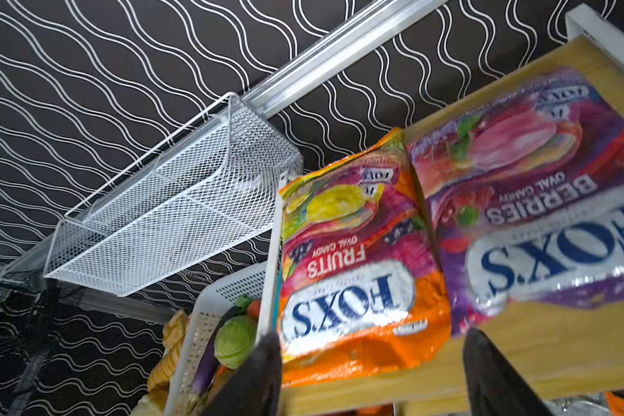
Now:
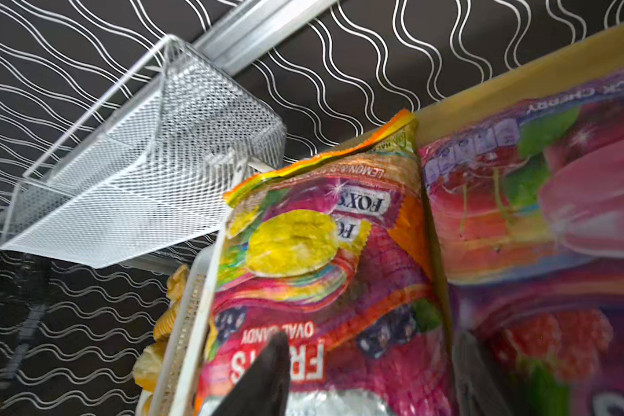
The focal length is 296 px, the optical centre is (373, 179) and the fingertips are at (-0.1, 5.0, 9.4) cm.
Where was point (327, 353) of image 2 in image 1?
[366, 247]
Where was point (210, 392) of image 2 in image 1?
[293, 290]
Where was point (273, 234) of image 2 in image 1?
[323, 200]
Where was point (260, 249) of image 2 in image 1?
[316, 209]
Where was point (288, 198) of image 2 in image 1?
[330, 181]
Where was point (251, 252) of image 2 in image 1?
[309, 213]
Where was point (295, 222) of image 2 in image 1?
[337, 192]
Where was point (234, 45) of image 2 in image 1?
[272, 98]
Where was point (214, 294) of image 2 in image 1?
[283, 245]
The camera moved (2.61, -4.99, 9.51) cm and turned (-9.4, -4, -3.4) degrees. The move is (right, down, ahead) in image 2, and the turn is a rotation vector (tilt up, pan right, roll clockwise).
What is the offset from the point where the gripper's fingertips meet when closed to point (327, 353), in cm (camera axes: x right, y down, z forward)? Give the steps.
Same point in image 1: (366, 247)
Lens distortion: small
Without the rotation = (366, 247) rotated by (9.4, 4, 3.4) degrees = (384, 197)
Parallax in y = 197 - 353 = -156 px
Pixels from centre = 197 - 179 = 18 px
Depth = (focal length * move down - pixels from centre * move ahead) / parallax = (296 * (-4.99) - 18 * 9.51) / (-156) = (-1477.04 - 171.18) / (-156) = -1648.22 / (-156) = 10.6 cm
Right of the camera ≈ -1.6 cm
Down from the camera ≈ 5.8 cm
From the fingertips = (right, down, depth) - fingertips = (-1.6, 5.8, 10.6) - (-0.1, 5.0, 9.4) = (-1.5, 0.8, 1.2) cm
Would the fingertips close on that exact spot? maybe
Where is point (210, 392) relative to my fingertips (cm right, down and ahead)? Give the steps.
Same point in image 1: (293, 290)
Lens distortion: small
Without the rotation = (293, 290) rotated by (9.4, 4, 3.4) degrees = (313, 232)
Parallax in y = 232 - 392 = -160 px
Pixels from centre = 232 - 179 = 53 px
Depth = (focal length * move down - pixels from centre * move ahead) / parallax = (296 * (-4.99) - 53 * 9.51) / (-160) = (-1477.04 - 504.03) / (-160) = -1981.07 / (-160) = 12.4 cm
Right of the camera ≈ -6.8 cm
Down from the camera ≈ 8.4 cm
From the fingertips = (right, down, depth) - fingertips = (-6.8, 8.4, 12.4) - (-0.1, 5.0, 9.4) = (-6.7, 3.4, 3.0) cm
Would the fingertips close on that exact spot? no
